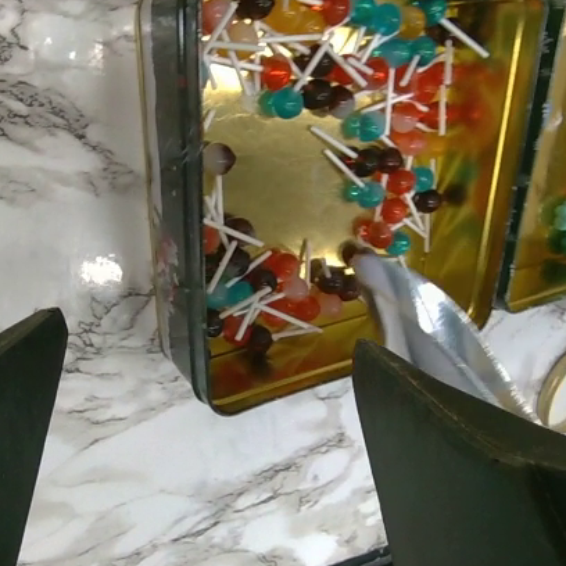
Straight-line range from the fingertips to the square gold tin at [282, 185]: 13.6 cm.
